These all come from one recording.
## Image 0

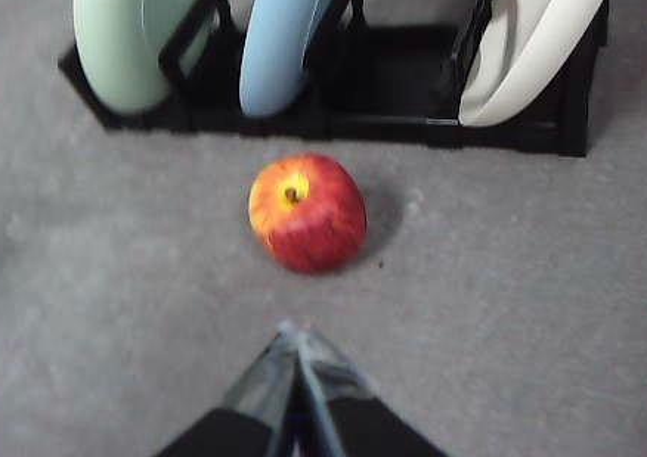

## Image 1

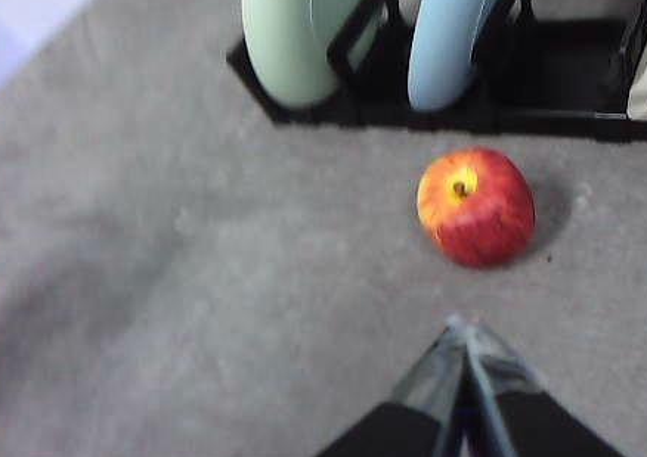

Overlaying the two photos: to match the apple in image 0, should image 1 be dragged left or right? left
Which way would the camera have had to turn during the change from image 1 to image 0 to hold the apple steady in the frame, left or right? left
